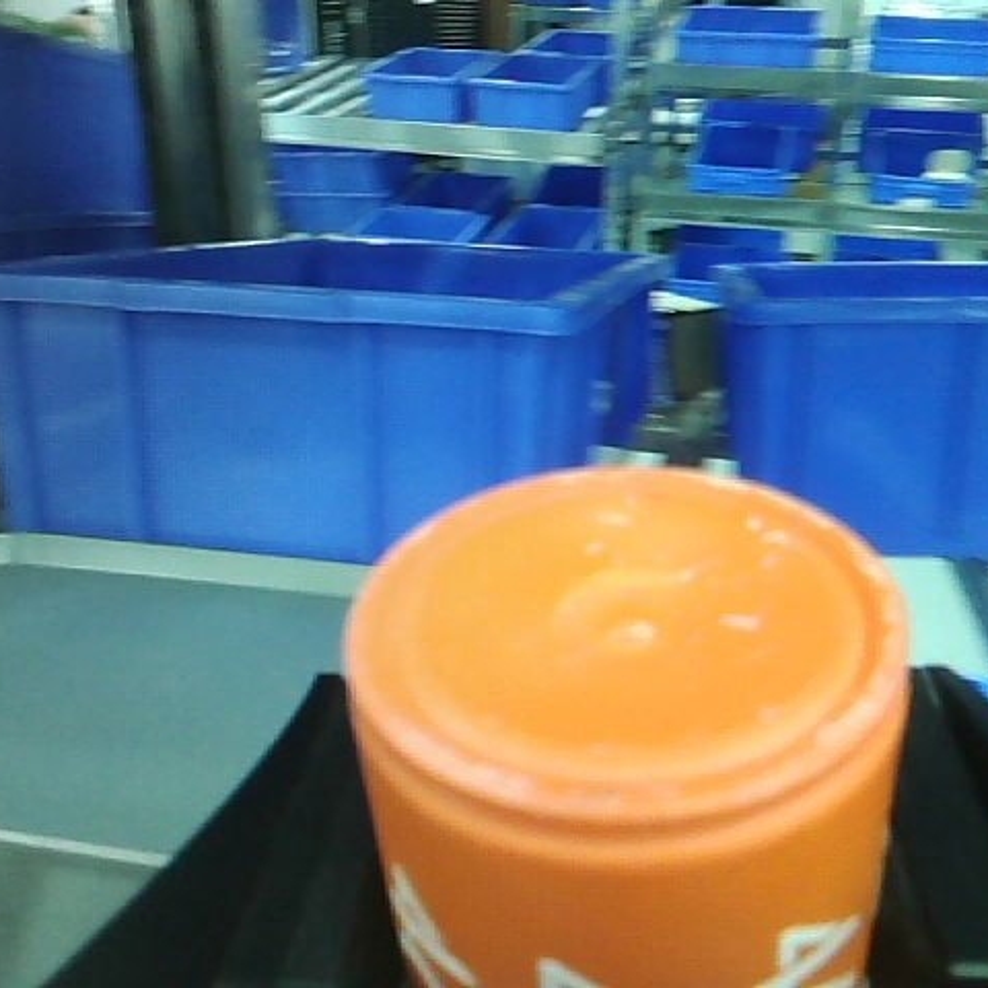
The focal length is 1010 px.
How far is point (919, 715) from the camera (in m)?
0.112
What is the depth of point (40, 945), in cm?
30.3
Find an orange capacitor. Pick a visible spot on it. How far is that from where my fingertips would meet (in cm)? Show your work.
Where the fingertips would meet: at (619, 712), depth ~ 12.0 cm
Orange capacitor: at (626, 618), depth ~ 8.4 cm
Forward = object depth - fingertip depth = 8.4 - 12.0 = -3.6 cm
Right of the fingertips ~ 0.1 cm
Down from the fingertips ~ -1.7 cm
Distance = sqrt(forward**2 + right**2 + down**2) = sqrt((-3.6)**2 + 0.1**2 + (-1.7)**2) = 4.0 cm
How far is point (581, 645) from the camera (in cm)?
8.1
